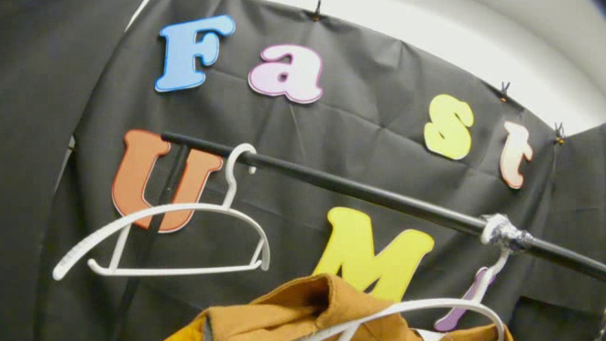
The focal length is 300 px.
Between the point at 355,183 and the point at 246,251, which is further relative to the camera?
the point at 246,251

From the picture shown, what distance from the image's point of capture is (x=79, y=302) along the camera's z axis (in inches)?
24.07

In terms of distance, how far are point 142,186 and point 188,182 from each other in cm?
13.3

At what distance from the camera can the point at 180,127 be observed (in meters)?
0.752

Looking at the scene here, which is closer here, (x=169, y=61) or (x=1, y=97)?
(x=1, y=97)

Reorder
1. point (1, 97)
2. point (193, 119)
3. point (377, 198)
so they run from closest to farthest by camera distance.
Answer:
point (377, 198) → point (1, 97) → point (193, 119)

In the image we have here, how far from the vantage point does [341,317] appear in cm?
13.4

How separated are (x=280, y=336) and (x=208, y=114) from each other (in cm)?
74.9

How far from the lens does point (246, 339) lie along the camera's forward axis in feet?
0.325

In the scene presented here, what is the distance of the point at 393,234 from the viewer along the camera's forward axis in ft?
2.406

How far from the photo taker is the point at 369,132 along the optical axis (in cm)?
79.2

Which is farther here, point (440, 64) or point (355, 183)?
point (440, 64)

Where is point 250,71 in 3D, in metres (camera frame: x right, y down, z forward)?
(-0.136, -0.328, 0.795)

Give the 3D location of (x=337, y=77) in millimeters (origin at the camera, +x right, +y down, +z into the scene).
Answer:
(114, -305, 820)

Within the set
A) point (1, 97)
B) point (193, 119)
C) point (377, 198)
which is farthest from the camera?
point (193, 119)

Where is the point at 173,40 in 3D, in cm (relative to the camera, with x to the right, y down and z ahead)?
(-37.6, -47.9, 77.9)

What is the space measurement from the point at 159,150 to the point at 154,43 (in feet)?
1.414

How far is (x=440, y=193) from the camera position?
2.497 feet

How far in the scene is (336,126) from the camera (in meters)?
0.788

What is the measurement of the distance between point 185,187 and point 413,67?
0.799 m

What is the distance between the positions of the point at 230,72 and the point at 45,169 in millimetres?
612

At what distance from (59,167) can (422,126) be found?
3.389 ft

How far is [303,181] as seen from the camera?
29.4 centimetres
